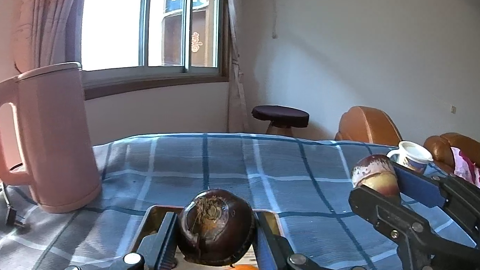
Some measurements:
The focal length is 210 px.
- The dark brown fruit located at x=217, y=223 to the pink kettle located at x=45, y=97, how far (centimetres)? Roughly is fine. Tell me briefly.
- I get 29 centimeters.
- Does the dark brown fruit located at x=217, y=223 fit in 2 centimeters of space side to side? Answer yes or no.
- no
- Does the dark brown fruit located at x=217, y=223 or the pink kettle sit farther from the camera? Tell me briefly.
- It's the pink kettle.
